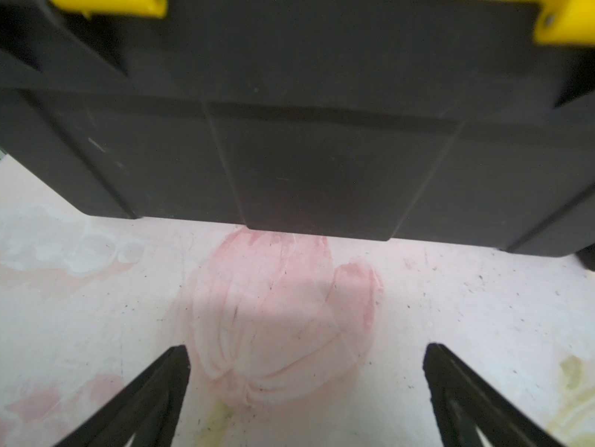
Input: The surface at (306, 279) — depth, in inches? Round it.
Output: Around 6 in.
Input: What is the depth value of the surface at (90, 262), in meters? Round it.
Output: Around 0.16 m.
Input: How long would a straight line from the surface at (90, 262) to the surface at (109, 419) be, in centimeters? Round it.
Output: Around 13 cm.
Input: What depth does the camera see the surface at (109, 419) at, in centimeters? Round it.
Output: Around 7 cm.
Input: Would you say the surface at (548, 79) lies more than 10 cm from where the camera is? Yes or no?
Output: No.
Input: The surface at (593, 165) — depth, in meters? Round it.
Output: Around 0.09 m.
